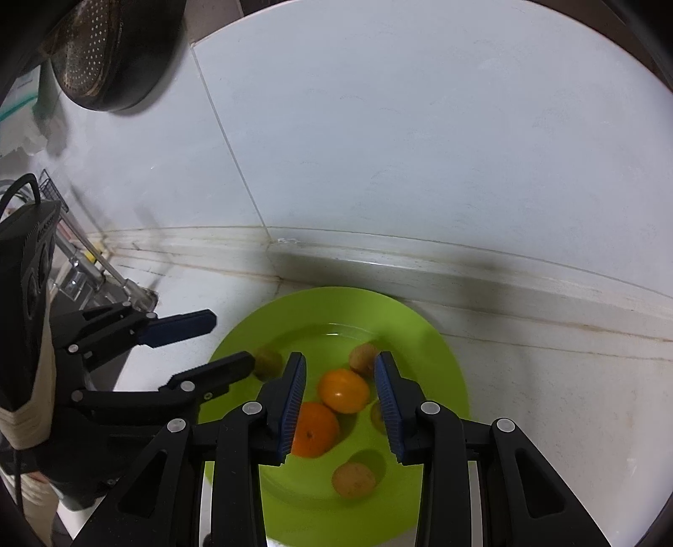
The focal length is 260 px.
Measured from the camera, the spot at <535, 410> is 15.2 centimetres away.
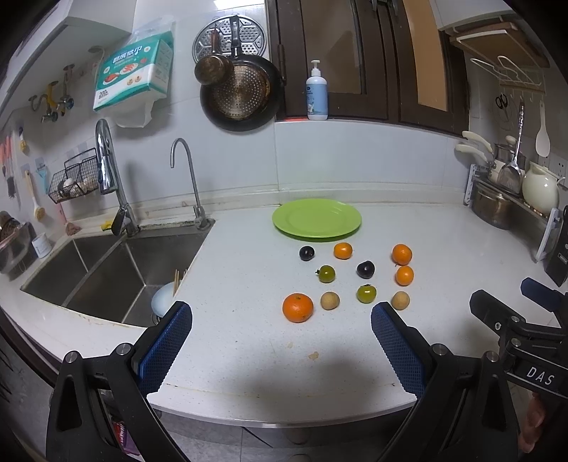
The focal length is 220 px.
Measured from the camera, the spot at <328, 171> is 61.5 centimetres away.
